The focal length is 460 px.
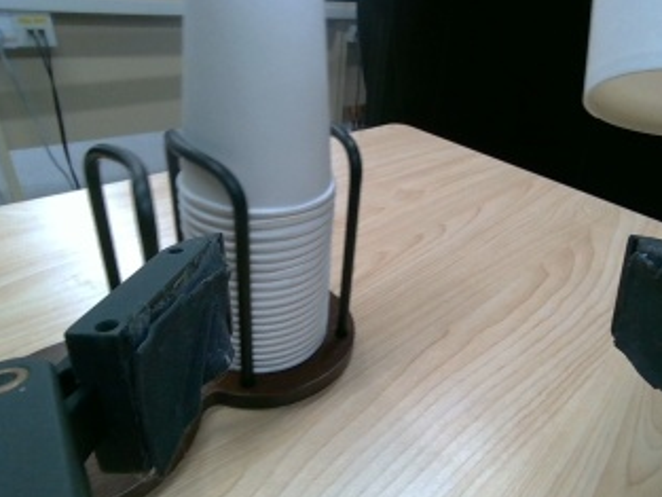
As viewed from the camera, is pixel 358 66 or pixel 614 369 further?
pixel 358 66

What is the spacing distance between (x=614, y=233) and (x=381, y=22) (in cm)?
124.0

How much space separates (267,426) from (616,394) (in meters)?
0.205

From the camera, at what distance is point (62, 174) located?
57.85 inches

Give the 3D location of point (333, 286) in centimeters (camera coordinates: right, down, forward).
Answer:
(0.2, 2.8, 34.0)

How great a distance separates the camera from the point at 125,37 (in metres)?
1.378

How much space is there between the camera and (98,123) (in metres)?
1.438

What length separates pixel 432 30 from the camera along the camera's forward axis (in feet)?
3.987

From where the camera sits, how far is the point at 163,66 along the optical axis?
1.486 meters

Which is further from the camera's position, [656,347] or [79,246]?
[79,246]

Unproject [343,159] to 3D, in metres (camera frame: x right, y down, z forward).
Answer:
(0.017, -0.109, 0.565)

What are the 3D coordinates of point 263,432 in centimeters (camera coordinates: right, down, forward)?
(-3.3, 9.2, 23.4)

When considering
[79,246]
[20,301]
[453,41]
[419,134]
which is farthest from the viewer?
[453,41]

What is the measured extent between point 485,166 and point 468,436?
423 mm

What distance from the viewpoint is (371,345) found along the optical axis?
289mm

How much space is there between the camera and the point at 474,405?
0.824 ft

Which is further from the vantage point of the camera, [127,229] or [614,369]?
[127,229]

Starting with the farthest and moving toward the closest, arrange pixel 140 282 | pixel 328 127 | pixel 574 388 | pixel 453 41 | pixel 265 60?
1. pixel 453 41
2. pixel 574 388
3. pixel 328 127
4. pixel 265 60
5. pixel 140 282

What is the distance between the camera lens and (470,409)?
0.814 feet

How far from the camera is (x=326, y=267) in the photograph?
0.246m

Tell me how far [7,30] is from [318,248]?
1360 mm

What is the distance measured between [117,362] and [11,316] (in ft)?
0.945

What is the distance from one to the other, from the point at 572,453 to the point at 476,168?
40.6cm
